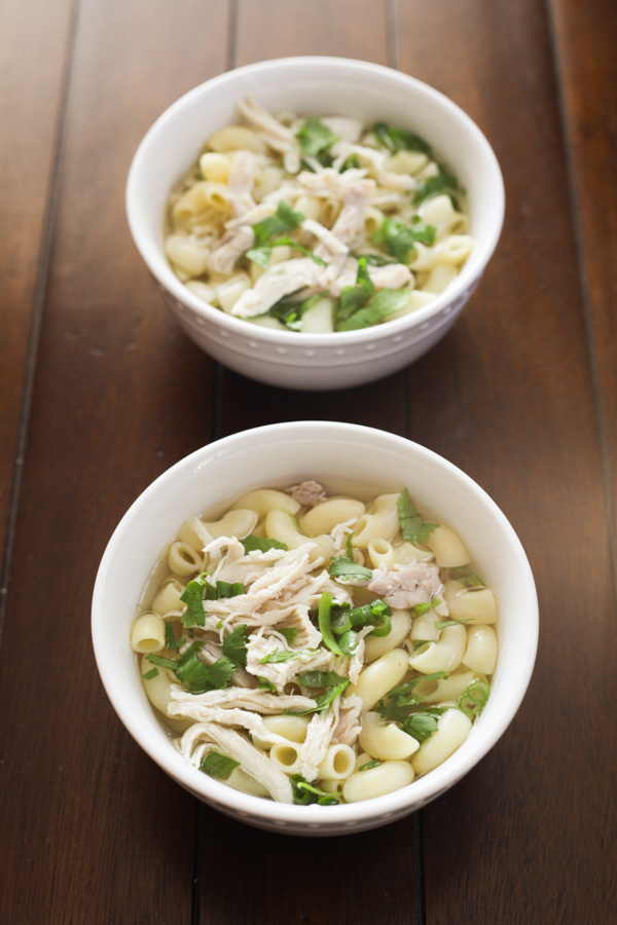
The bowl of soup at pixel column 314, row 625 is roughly 15.4 centimetres across.
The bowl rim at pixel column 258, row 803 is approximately 13.8 centimetres in width.
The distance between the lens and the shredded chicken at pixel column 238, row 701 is 47.0 centimetres.
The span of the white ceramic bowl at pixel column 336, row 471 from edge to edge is 15.4 centimetres.
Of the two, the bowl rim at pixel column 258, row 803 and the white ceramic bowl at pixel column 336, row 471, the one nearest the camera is the bowl rim.
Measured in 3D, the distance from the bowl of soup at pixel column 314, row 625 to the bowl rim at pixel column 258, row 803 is 7.3 centimetres.
